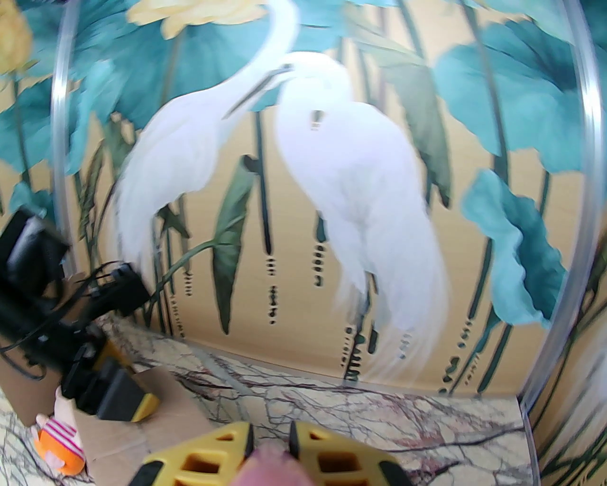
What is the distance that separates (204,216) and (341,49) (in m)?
0.387

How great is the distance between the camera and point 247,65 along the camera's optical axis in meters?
0.479

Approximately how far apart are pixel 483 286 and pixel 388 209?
21.6 cm

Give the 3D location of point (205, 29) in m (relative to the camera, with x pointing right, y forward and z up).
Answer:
(-0.127, 0.482, 0.408)

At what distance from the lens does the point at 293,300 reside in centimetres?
57.1

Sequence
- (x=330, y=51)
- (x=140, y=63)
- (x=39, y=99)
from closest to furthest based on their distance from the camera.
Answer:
1. (x=330, y=51)
2. (x=140, y=63)
3. (x=39, y=99)

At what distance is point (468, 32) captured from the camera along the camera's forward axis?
0.331 meters

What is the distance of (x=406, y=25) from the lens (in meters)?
0.368

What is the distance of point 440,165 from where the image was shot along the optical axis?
0.420 meters

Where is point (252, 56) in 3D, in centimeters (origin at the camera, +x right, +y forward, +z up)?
(-3.5, 47.1, 32.4)

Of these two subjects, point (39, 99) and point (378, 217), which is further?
point (39, 99)

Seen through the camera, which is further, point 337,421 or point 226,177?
point 226,177

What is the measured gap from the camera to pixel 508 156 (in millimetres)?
370

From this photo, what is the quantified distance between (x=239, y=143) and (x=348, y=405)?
0.492m

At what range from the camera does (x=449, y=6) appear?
0.326 meters

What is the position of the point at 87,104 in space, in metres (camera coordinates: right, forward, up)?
(-0.466, 0.631, 0.356)

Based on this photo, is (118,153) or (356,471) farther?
(118,153)

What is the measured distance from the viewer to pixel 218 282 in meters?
0.621

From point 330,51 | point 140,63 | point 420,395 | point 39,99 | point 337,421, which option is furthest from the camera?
point 39,99

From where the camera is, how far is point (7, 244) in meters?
0.195

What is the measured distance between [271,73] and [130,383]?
482 mm

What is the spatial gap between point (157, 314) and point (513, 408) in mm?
813

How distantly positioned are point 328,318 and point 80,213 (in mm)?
679
